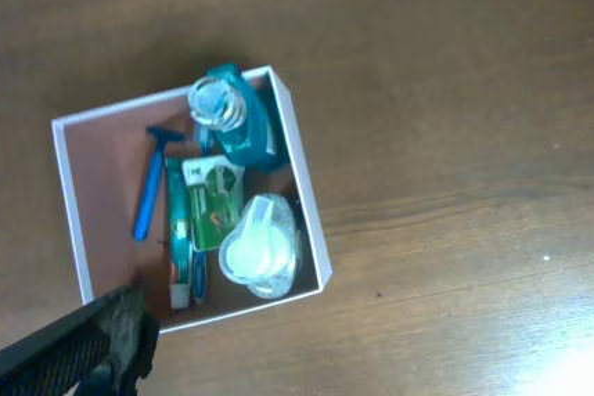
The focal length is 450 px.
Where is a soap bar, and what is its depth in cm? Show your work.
Position in the image: (211, 175)
Opposite edges: (191, 205), (241, 199)
Apparent size = sqrt((241 - 191)^2 + (205 - 199)^2) = 50 px
Physical size ≈ 4.6 cm
Depth = focal length * physical size / apparent size = 450 * 4.6 / 50 = 41.4 cm
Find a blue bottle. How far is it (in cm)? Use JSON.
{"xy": [226, 105], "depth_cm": 30.0}
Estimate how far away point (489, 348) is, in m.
0.44
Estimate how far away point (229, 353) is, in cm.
44.3
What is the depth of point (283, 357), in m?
0.44
